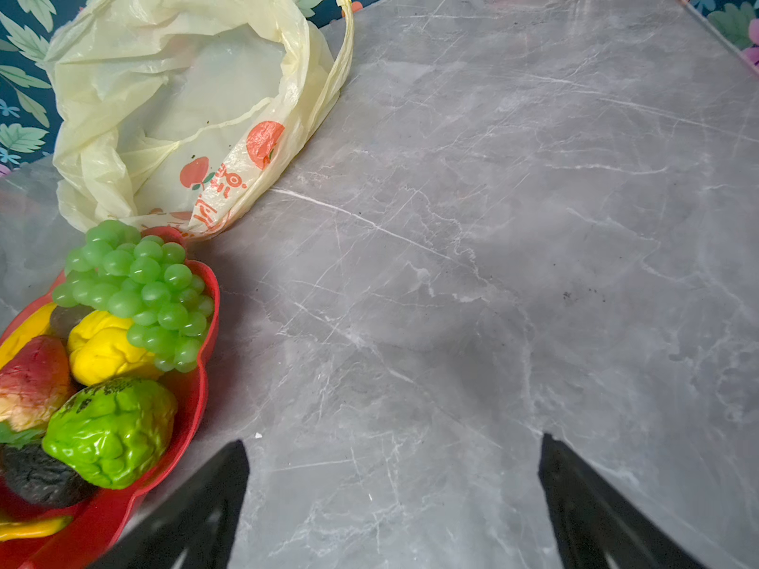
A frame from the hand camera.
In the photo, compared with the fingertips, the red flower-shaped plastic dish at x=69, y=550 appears lower.
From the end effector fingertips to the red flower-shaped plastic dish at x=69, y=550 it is 25.5 centimetres.
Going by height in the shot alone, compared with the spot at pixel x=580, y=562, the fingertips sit higher.
